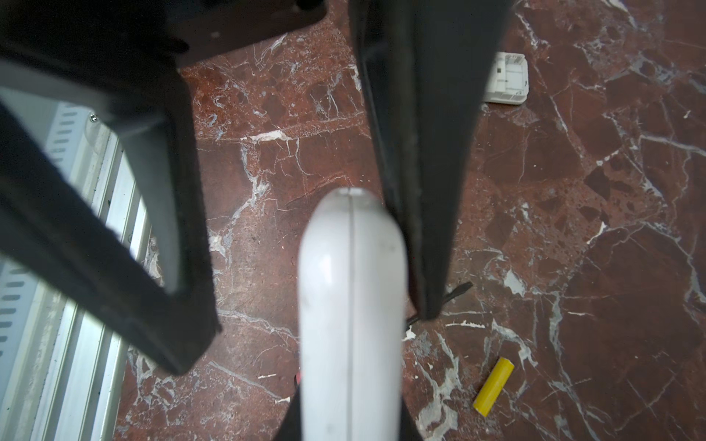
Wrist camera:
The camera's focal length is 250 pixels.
* **depth reading for pixel 475,166:** 25.0 cm
* **real distance pixel 423,404 to pixel 106,385:** 26.2 cm
* **pixel 602,175 distance from lens:** 24.2 cm
* **pixel 602,175 / pixel 291,316 distance:** 32.2 cm
* **farther object (pixel 175,24 | pixel 106,385):** Pixel 106,385
* **camera distance pixel 580,90 minus pixel 291,316:** 5.2 cm
